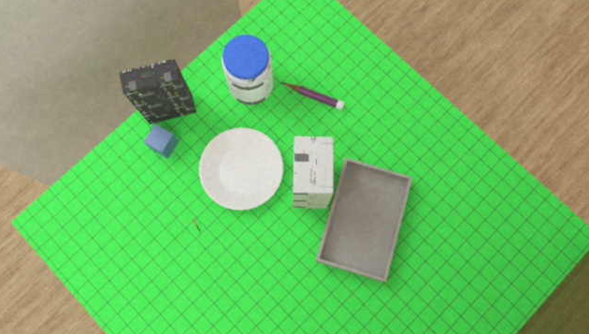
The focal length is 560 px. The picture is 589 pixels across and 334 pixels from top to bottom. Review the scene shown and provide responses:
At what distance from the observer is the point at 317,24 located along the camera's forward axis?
111.1 cm

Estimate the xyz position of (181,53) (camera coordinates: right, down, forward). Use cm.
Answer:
(-33.0, -33.1, 162.1)

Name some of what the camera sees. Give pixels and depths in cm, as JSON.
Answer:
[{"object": "tray", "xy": [364, 220], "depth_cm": 102.4}, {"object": "box", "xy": [158, 91], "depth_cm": 92.2}, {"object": "marker", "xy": [316, 95], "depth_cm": 106.1}, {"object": "plate", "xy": [240, 168], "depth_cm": 104.2}]

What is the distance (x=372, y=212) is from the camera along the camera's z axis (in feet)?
3.370

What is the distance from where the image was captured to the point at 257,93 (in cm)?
101.3

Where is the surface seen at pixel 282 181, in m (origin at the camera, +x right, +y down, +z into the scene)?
(-0.022, 0.028, 1.041)

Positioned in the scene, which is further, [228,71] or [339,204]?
[339,204]

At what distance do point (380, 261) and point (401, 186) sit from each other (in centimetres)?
14.3

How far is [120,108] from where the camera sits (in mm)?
1589

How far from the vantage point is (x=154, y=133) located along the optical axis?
1.004 metres

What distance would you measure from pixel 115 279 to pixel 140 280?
4.5cm

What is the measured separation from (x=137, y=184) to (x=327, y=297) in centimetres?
40.4

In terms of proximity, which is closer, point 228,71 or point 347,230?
point 228,71

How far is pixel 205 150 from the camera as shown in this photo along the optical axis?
1028 mm

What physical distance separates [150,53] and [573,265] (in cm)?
111.2

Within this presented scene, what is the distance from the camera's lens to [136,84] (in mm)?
893

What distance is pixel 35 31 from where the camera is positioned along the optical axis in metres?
1.081
